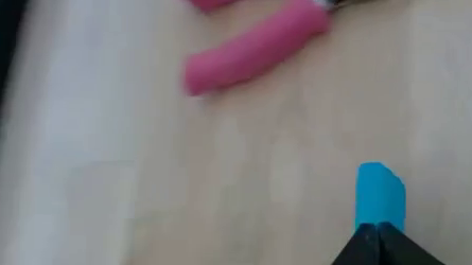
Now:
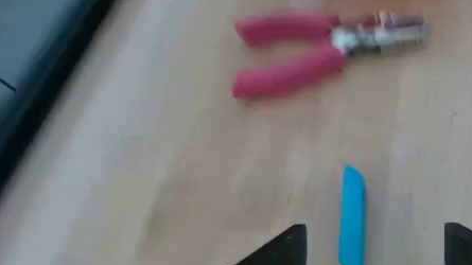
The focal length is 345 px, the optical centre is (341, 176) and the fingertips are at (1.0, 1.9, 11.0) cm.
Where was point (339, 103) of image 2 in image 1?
[328, 80]
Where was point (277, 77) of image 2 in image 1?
[238, 58]
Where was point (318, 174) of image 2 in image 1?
[316, 188]
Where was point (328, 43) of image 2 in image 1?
out of view
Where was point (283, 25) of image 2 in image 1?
out of view
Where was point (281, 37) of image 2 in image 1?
out of view
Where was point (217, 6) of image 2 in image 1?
out of view
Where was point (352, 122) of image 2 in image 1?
[349, 106]
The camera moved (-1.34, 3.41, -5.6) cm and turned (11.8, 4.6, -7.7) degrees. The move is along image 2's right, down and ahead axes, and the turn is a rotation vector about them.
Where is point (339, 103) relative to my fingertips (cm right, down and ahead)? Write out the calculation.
In image 1: (328, 80)
Lens distortion: small
Without the rotation = (328, 80) rotated by (-11.8, -4.6, 7.7) degrees = (309, 150)
Shift in y = 150 − 103 = 47 px
Pixels from centre = 150 − 176 = -26 px
Depth = (focal length × move down − pixels from centre × move ahead) ÷ shift = (345 × 3.41 − (-26) × (-5.6)) ÷ 47 = (1176.45 − 145.6) ÷ 47 = 1030.85 ÷ 47 = 21.9 cm
Right of the camera = (x − centre x) × depth ÷ focal length = (339 − 341) × 21.9 ÷ 345 = -0.1 cm
Down from the camera = (y − centre y) × depth ÷ focal length = (103 − 176) × 21.9 ÷ 345 = -4.6 cm
From the fingertips = (right, down, depth) − fingertips = (-0.1, -4.6, 21.9) − (1.0, 1.9, 11.0) = (-1.1, -6.5, 10.9) cm
Would the fingertips close on that exact spot? no
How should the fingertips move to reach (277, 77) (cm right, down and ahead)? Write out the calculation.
In image 1: (238, 58)
Lens distortion: small
Without the rotation = (238, 58) rotated by (-11.8, -4.6, 7.7) degrees = (225, 117)
Shift in x = 225 − 277 = -52 px
Pixels from centre = 225 − 341 = -116 px
Depth = (focal length × move right − pixels from centre × move ahead) ÷ shift = (345 × (-1.34) − (-116) × (-5.6)) ÷ (-52) = (-462.3 − 649.6) ÷ (-52) = -1111.9 ÷ (-52) = 21.4 cm
Right of the camera = (x − centre x) × depth ÷ focal length = (277 − 341) × 21.4 ÷ 345 = -4.0 cm
Down from the camera = (y − centre y) × depth ÷ focal length = (77 − 176) × 21.4 ÷ 345 = -6.1 cm
From the fingertips = (right, down, depth) − fingertips = (-4.0, -6.1, 21.4) − (1.0, 1.9, 11.0) = (-5.0, -8.0, 10.4) cm
Would the fingertips close on that exact spot? no
